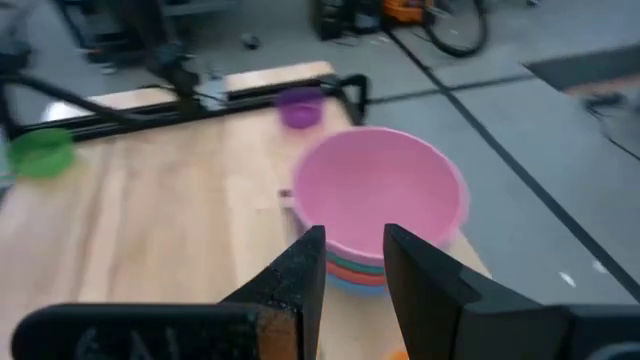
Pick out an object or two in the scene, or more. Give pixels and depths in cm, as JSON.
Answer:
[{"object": "pink bowl", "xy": [380, 195], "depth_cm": 33.3}]

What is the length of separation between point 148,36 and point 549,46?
3.287 m

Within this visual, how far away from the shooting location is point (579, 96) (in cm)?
227.4

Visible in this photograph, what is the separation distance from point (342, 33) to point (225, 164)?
2.732m

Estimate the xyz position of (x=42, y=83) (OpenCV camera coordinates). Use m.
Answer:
(-0.544, -0.193, 0.625)

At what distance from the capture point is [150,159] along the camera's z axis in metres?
0.691

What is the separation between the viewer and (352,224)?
32.6 cm

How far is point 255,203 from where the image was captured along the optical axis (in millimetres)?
607

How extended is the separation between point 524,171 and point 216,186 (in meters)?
1.790

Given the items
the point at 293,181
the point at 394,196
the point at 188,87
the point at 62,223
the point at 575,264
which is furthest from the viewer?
the point at 575,264

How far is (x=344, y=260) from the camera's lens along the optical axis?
24.6cm

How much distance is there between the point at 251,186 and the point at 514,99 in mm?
2300

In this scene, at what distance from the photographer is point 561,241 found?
1.511 m

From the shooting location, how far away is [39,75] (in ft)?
8.384

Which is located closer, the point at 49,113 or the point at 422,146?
the point at 422,146

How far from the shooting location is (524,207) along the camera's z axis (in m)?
1.647

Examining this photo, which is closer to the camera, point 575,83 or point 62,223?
point 62,223

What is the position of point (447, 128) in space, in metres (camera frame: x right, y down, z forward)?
(0.813, -0.348, 2.077)
